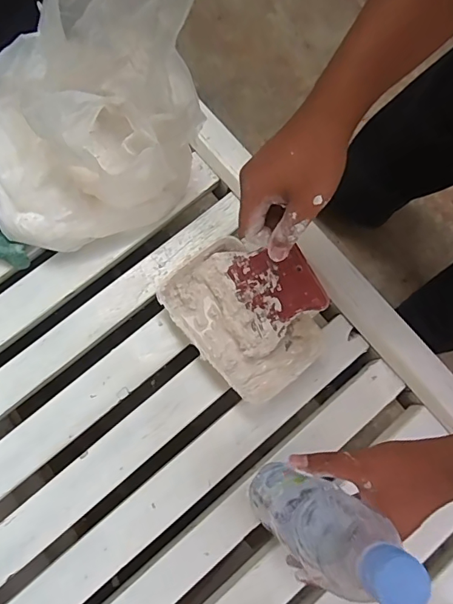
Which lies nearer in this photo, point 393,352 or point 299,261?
point 299,261

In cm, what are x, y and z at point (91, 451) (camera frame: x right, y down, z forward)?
(-15.0, 16.3, 47.3)

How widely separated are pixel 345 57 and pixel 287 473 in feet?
1.170

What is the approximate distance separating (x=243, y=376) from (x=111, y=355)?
5.91 inches

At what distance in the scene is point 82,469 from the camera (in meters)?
0.467

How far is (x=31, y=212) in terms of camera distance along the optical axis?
0.461 m

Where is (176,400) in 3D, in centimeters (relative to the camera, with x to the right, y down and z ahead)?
(-6.0, 11.0, 49.5)

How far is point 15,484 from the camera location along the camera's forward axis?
17.86 inches

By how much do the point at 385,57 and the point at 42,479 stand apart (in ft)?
1.648

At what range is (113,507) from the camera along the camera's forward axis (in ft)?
1.556

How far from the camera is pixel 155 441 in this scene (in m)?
0.483

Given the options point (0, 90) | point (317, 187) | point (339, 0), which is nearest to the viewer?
point (317, 187)

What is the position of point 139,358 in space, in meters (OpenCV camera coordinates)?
(-0.103, 0.064, 0.500)

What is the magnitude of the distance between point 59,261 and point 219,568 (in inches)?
15.01

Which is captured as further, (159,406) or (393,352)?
(393,352)

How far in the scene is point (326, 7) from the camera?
45.04 inches

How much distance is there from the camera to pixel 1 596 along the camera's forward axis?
1.433ft

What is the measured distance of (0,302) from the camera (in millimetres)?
484

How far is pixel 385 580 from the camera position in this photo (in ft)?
0.857

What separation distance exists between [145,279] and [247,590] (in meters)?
0.349

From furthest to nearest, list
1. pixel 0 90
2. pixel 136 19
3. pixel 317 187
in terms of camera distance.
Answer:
pixel 0 90, pixel 136 19, pixel 317 187

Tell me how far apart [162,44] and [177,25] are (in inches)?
1.17
